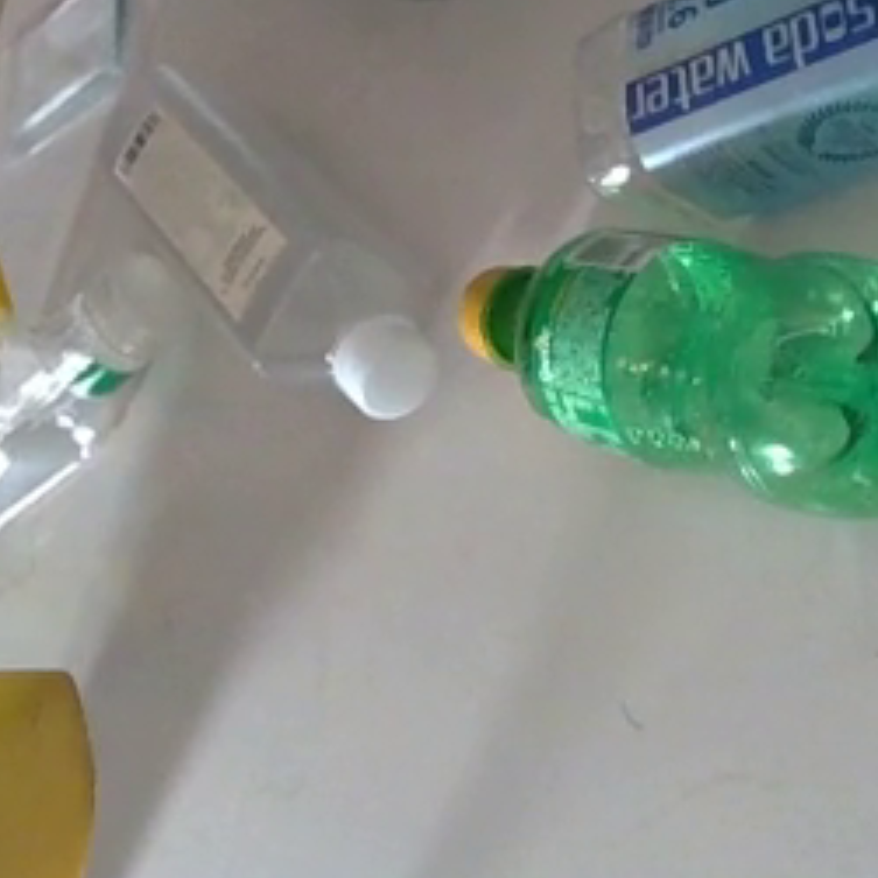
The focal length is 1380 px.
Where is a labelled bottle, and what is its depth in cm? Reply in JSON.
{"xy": [841, 57], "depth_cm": 33.3}
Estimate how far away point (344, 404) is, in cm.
49.6
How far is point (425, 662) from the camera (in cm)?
43.1
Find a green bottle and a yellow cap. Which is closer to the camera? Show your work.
Green bottle: at (676, 355), depth ≈ 33.2 cm
Yellow cap: at (484, 288), depth ≈ 42.1 cm
Depths: 33.2 < 42.1
Closer: green bottle
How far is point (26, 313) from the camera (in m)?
0.68
